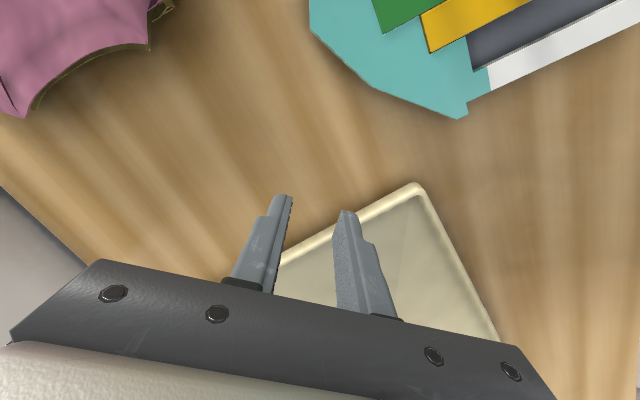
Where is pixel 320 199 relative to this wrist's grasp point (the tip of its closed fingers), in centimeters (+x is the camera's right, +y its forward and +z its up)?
(0.4, 6.9, 1.1)

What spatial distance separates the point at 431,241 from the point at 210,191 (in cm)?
20.1

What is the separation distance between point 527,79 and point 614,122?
8.1 centimetres

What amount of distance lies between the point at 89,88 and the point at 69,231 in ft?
0.449

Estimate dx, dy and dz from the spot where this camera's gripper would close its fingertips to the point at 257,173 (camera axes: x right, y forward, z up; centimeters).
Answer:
(-4.7, 5.9, 3.2)

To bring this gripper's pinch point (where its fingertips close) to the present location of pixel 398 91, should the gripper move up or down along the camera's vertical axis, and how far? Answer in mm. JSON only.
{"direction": "up", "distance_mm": 80}

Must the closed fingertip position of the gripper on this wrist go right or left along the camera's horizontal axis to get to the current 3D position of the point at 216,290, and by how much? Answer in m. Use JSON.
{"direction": "left", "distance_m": 0.020}

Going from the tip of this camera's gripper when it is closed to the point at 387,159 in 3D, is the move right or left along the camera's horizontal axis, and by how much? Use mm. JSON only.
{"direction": "right", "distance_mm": 58}

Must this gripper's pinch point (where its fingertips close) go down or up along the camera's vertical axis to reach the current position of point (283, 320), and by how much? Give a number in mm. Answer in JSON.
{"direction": "down", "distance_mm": 17}

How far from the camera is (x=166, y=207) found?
225mm

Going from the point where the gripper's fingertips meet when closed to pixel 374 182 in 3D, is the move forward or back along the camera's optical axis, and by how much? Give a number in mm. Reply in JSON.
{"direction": "forward", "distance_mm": 62}

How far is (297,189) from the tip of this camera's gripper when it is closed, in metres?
0.070

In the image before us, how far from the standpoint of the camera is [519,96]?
18.6 centimetres

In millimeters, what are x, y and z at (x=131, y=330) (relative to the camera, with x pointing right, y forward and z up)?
(-34, 47, -24)

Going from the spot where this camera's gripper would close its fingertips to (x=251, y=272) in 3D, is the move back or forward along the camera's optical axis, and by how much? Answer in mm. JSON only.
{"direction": "back", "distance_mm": 68}

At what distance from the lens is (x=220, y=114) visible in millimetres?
192

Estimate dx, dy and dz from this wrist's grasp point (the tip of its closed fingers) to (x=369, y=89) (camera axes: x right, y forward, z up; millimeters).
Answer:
(39, 32, 89)

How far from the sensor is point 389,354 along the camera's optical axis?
0.189 ft

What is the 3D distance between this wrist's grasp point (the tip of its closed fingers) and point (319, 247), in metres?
0.092

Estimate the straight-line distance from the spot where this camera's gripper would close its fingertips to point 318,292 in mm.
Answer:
138
